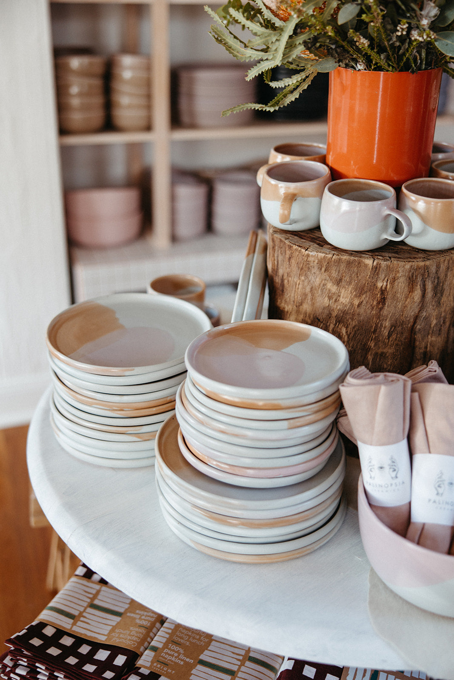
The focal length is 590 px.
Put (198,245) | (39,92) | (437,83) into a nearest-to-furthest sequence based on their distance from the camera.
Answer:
1. (437,83)
2. (39,92)
3. (198,245)

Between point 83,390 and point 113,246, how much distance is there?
1580 mm

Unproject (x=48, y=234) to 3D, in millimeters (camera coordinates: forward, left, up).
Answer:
(2176, 655, 387)

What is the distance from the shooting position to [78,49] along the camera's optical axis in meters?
2.24

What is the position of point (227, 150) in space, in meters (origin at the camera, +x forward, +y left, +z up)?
(2.71, 0.00, 0.87)

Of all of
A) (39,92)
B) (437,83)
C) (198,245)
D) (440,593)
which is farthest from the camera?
(198,245)

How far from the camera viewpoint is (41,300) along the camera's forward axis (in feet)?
7.47

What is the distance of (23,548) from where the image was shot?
178cm

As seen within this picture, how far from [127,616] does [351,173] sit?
84 cm

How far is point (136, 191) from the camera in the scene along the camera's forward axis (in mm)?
2330

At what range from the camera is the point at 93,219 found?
2287 millimetres

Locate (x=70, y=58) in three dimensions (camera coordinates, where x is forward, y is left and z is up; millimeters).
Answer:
(1994, 527, 948)

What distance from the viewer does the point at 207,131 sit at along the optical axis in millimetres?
2242

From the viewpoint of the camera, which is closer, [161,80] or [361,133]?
[361,133]

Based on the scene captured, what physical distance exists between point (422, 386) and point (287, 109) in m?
1.94

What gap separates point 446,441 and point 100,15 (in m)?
2.24

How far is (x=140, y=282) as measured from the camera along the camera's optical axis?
2.36 metres

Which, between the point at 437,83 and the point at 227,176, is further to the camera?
the point at 227,176

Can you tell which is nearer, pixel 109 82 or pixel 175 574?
pixel 175 574

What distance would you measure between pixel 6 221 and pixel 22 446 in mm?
840

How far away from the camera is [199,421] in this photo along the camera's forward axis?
2.43 feet

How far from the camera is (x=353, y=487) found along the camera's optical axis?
2.89ft

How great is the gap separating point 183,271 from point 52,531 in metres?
1.10
